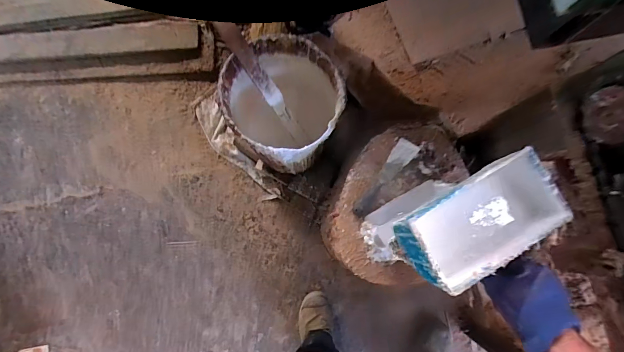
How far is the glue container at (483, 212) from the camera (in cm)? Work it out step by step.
Edges: (409, 263), (551, 175)
Actual size ≈ 21.5 cm
Size in the image = √((551 - 409)² + (263 - 175)²) = 167 px
Focal length ≈ 330 px
Distance from the camera = focal length · actual size / size in the image = 330 · 21.5 / 167 = 42.5 cm
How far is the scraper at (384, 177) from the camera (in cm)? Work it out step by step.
Edges: (411, 142), (360, 217)
Actual size ≈ 19.0 cm
Size in the image = √((411 - 360)² + (217 - 142)²) = 91 px
Distance from the camera = focal length · actual size / size in the image = 330 · 19.0 / 91 = 68.9 cm
